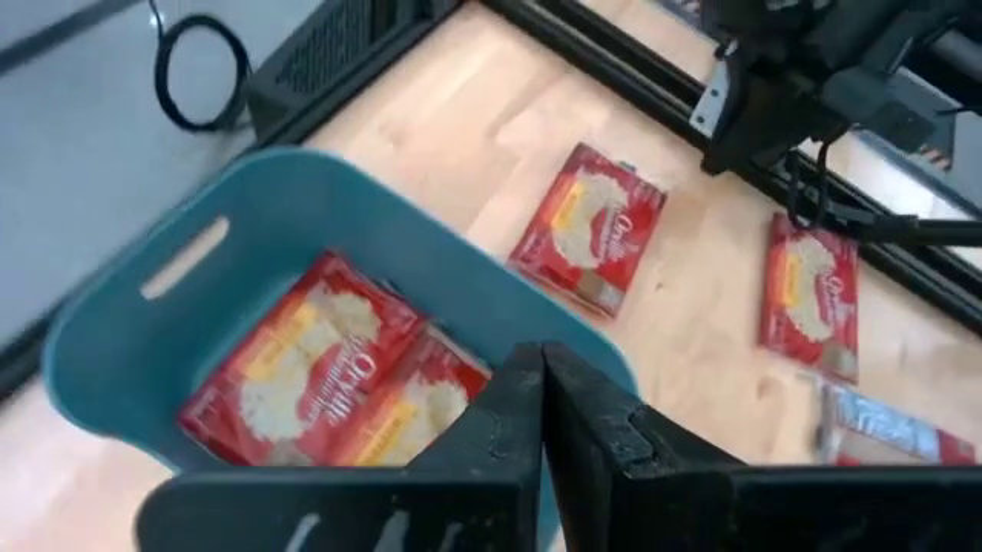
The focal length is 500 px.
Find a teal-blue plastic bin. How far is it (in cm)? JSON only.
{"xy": [134, 350], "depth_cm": 27.0}
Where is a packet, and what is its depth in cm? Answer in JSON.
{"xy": [267, 414], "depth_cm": 31.8}
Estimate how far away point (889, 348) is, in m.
0.51
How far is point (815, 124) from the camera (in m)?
0.31
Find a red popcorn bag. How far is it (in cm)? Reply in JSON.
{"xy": [577, 252], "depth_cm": 44.0}
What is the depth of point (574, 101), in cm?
53.2
